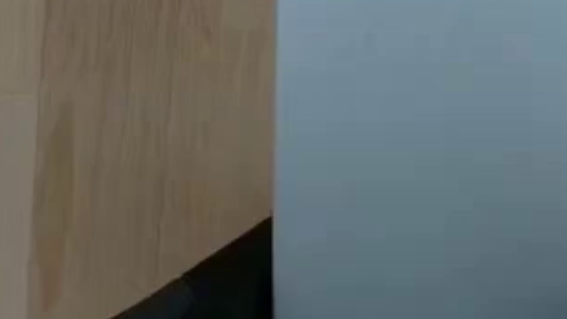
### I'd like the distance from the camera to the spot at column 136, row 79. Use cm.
15.3 cm

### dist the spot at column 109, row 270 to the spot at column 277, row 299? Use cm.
8.2 cm

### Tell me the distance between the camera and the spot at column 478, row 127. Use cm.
7.6 cm

